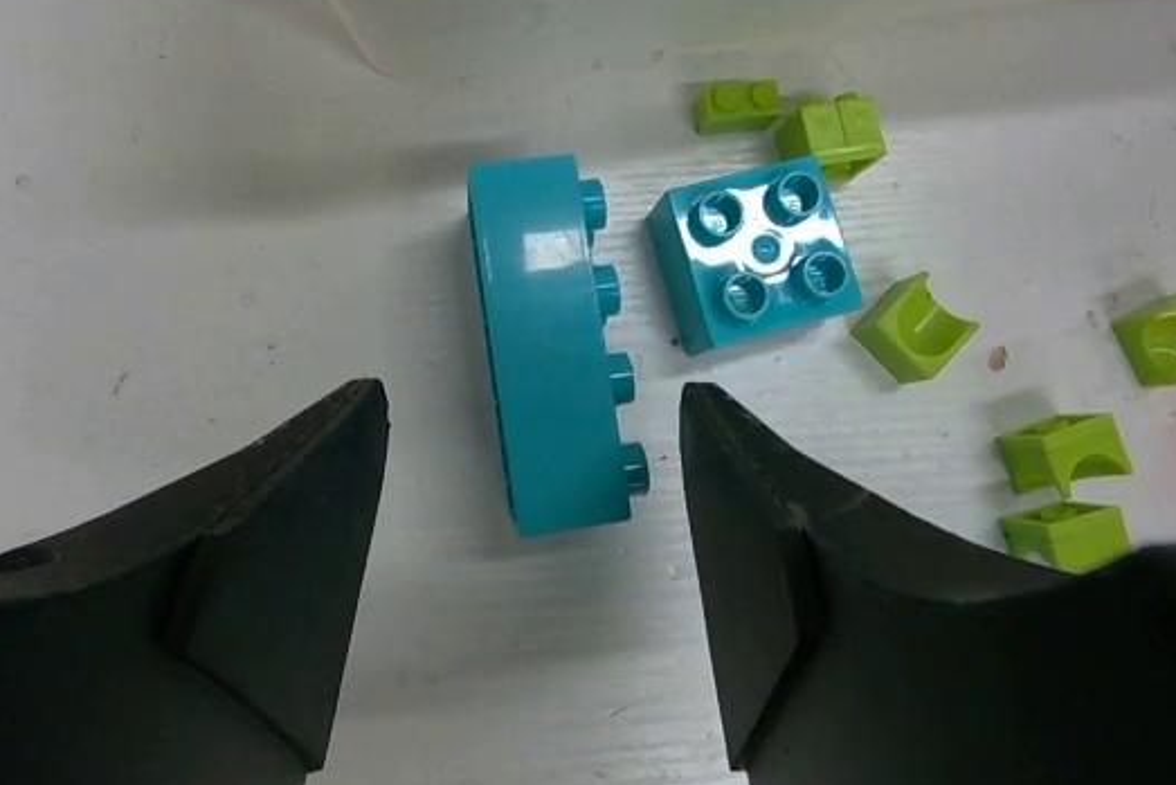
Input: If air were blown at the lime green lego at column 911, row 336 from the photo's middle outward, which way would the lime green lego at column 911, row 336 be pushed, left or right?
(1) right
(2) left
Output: (1)
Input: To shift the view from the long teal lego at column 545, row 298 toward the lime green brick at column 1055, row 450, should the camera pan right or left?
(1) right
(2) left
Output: (1)
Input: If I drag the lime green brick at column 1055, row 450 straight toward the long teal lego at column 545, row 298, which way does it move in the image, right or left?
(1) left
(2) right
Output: (1)
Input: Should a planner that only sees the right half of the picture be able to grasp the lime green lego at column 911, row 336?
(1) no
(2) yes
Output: (2)
